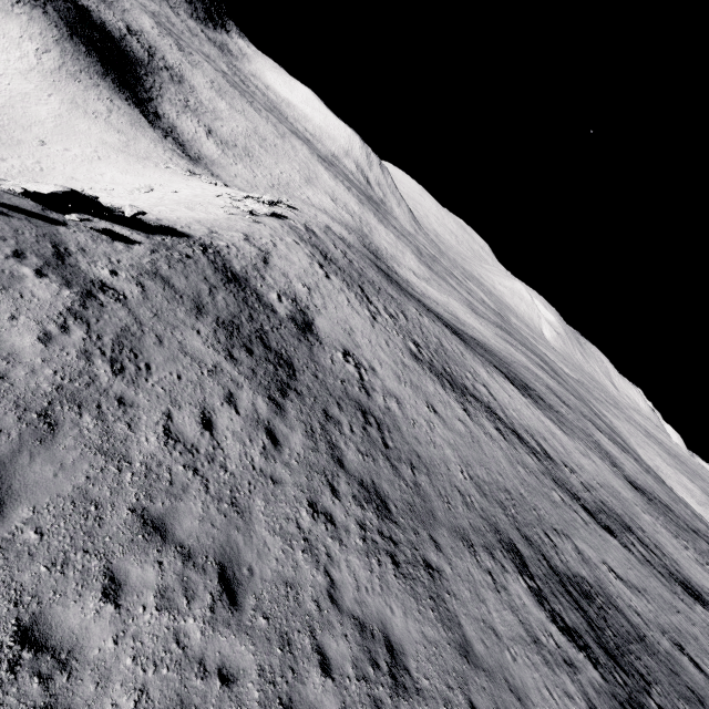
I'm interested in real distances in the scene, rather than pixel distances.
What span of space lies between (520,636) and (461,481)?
5950 mm

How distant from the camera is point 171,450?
814 centimetres

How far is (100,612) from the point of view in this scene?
5.39m

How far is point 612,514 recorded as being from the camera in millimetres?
27719

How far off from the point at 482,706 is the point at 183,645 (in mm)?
7121

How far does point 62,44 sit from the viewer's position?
57.7 meters

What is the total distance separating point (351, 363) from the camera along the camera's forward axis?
17.8 meters

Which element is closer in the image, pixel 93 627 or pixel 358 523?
pixel 93 627

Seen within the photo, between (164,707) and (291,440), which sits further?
(291,440)

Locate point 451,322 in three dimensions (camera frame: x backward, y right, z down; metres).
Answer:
(-69.12, 18.90, -6.16)

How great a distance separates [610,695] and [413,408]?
12.0m

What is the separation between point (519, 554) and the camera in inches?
566

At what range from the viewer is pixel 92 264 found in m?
11.6

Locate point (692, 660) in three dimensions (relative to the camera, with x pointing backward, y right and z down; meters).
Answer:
(-16.39, 15.65, 14.16)

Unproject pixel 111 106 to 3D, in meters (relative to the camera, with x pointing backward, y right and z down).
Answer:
(-59.19, -40.60, -41.34)

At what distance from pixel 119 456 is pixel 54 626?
2942 mm

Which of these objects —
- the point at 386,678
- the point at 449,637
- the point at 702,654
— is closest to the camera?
the point at 386,678

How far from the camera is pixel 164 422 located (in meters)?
8.55

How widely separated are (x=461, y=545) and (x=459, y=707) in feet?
16.4

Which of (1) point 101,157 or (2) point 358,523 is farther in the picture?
(1) point 101,157

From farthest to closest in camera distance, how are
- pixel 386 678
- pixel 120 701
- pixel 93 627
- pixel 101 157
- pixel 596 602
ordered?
pixel 101 157
pixel 596 602
pixel 386 678
pixel 93 627
pixel 120 701

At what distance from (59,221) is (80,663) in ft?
46.6

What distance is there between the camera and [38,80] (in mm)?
52656
